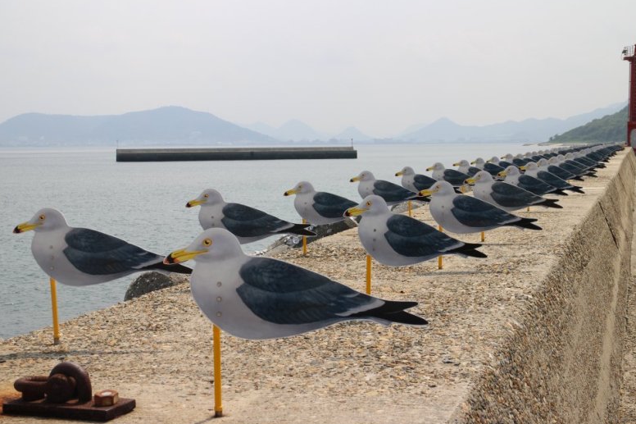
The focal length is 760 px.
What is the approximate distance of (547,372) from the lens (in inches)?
326

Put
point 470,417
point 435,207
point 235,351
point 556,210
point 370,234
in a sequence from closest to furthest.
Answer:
1. point 470,417
2. point 235,351
3. point 370,234
4. point 435,207
5. point 556,210

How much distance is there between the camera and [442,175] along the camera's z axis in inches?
890

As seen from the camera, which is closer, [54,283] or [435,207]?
[54,283]

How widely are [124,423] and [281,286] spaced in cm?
147

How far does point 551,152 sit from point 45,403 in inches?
1933

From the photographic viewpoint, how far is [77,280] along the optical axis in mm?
7938

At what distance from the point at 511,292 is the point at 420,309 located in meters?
1.27

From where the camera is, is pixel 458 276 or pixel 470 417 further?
pixel 458 276

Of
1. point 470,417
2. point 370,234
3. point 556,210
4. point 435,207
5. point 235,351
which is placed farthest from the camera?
point 556,210

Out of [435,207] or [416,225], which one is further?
[435,207]

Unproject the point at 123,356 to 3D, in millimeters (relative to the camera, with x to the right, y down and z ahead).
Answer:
(-1873, 1388, 7349)

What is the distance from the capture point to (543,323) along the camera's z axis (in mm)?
8780

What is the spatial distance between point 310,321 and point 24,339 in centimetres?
417

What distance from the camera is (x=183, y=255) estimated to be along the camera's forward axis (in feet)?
18.0

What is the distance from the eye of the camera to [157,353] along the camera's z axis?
737 centimetres

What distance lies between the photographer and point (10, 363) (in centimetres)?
724

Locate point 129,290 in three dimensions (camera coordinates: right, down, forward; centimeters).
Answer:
(-326, 136, 1319)

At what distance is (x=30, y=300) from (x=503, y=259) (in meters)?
15.9

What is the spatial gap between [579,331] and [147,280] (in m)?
6.83

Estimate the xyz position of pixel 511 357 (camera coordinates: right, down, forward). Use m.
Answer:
(1.79, 1.34, 7.09)

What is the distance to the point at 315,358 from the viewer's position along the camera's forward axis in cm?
689

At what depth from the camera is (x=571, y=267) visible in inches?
481
